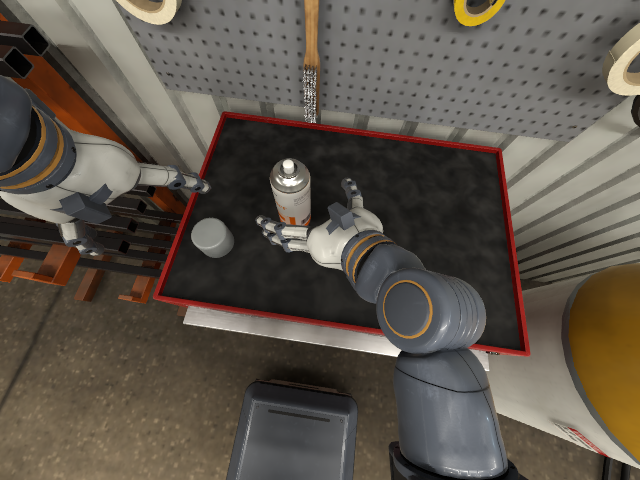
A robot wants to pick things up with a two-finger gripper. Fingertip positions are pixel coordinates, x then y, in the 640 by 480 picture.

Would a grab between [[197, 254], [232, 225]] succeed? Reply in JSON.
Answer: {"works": true}

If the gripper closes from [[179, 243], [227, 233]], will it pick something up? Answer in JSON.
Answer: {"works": false, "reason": "finger_hits_object"}

